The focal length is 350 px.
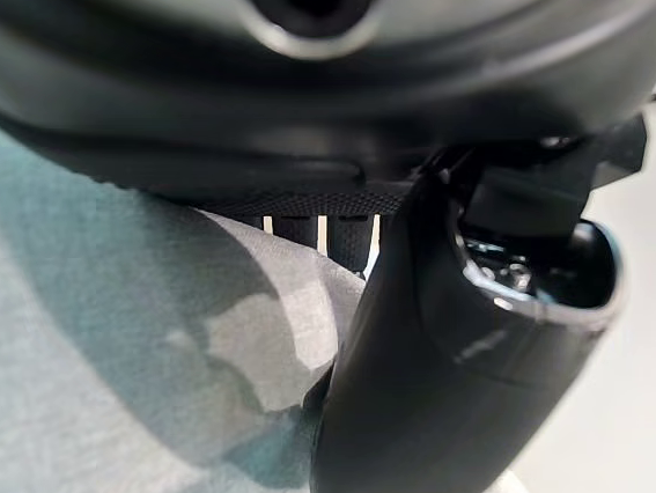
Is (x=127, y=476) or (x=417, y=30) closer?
(x=417, y=30)

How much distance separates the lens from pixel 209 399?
0.087 meters

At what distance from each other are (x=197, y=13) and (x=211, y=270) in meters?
0.062

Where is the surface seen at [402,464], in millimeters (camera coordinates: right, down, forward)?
(17, 51, 80)

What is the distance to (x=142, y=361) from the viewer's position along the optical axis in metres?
0.081

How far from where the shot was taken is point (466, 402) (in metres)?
0.069

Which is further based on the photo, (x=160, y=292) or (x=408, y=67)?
(x=160, y=292)

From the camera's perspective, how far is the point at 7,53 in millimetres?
50

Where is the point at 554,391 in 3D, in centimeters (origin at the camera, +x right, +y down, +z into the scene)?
(4.4, 2.8, 6.7)

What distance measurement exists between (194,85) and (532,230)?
63 millimetres

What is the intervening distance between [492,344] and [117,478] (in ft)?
0.260

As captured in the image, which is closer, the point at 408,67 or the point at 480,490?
the point at 408,67

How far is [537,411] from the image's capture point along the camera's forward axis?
6.9 cm

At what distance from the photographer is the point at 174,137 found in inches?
2.36

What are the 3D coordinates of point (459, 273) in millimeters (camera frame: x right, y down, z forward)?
(23, 5, 61)

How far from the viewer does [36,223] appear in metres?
0.077

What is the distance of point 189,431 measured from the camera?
8.2 centimetres

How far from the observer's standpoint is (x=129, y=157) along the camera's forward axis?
6.6cm

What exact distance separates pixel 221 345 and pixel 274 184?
46 millimetres

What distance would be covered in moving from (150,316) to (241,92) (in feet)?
0.194

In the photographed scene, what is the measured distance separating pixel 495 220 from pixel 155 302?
7.9 centimetres
